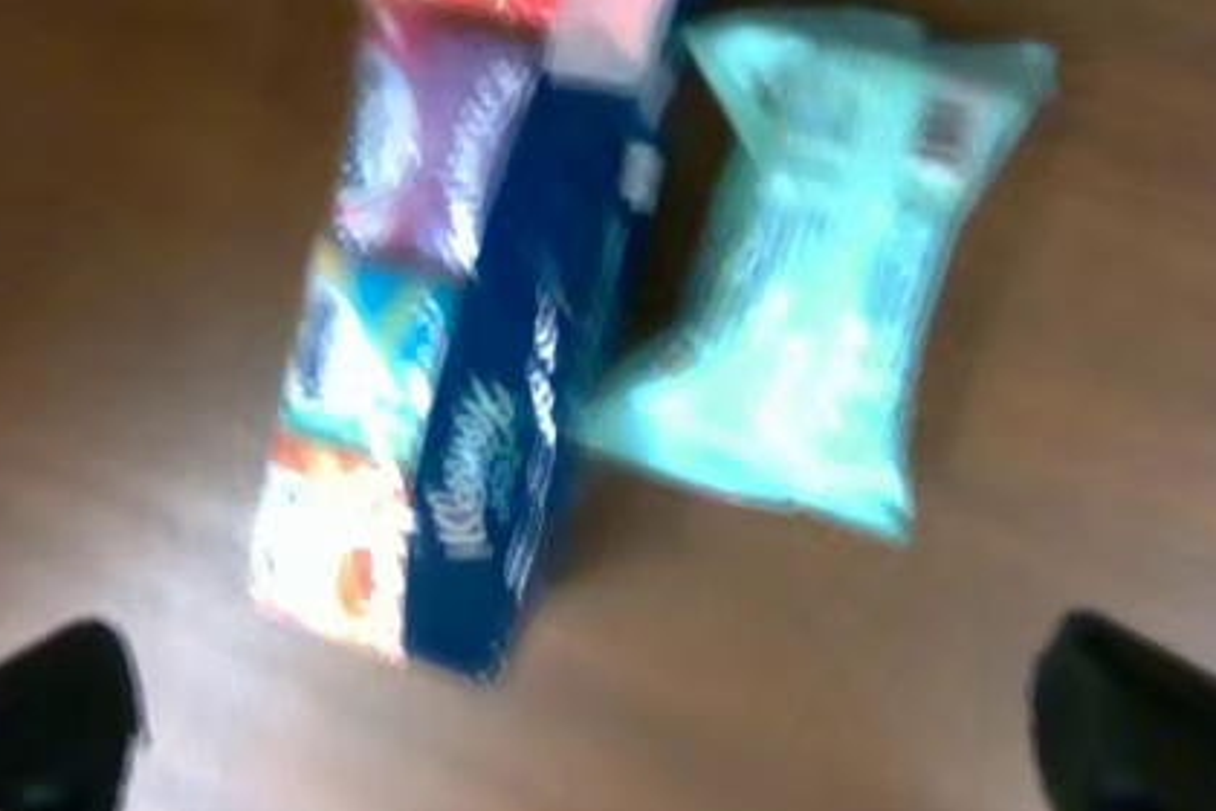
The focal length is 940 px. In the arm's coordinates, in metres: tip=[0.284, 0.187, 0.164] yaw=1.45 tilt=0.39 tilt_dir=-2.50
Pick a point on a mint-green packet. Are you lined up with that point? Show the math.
Mint-green packet: at (760, 406)
Going straight down, the gripper lands at: (752, 384)
Offset right in the picture ~ 0.002 m
Offset up in the picture ~ -0.006 m
Picture right, in the arm's axes = (cos(yaw), sin(yaw)) = (cos(1.45), sin(1.45)) = (0.121, 0.993)
Picture up, in the arm's axes = (-sin(yaw), cos(yaw)) = (-0.993, 0.121)
Move = offset right * picture right + offset up * picture up = 0.002 * (0.121, 0.993) + (-0.006) * (-0.993, 0.121) = (0.006, 0.001) m
New position = tip + move = (0.284, 0.187) + (0.006, 0.001) = (0.290, 0.188) m
Distance to move = sqrt(0.006**2 + 0.001**2) = 0.006 m
Lined up (within 0.02 m)? 0.006 < 0.02, so yes
